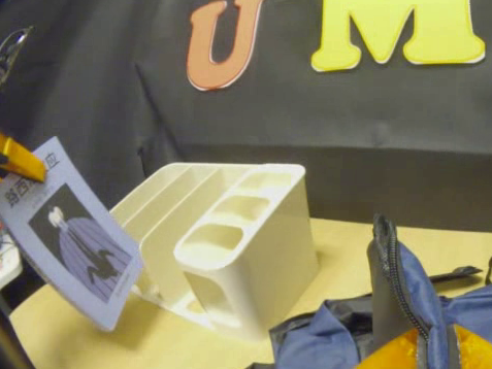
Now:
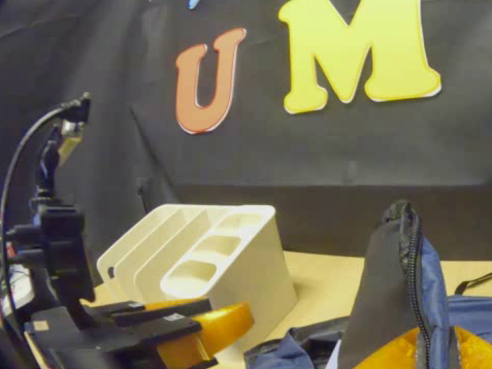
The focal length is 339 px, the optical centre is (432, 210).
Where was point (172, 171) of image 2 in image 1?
[178, 130]
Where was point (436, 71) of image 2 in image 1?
[481, 39]
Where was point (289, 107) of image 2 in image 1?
[316, 65]
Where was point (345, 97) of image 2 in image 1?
[380, 57]
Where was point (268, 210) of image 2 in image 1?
[297, 170]
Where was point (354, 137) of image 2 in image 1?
[387, 99]
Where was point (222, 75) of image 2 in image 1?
[242, 31]
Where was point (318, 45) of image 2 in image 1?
[355, 4]
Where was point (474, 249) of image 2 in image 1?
out of view
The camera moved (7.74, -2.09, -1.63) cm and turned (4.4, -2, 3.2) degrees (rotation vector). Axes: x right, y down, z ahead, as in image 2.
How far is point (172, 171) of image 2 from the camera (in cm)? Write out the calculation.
Match in image 1: (178, 130)
Lens distortion: too large to triangulate
Estimated depth ~ 82.5 cm
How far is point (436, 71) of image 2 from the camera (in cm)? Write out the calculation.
Match in image 1: (481, 39)
Lens distortion: too large to triangulate
Estimated depth ~ 54.5 cm
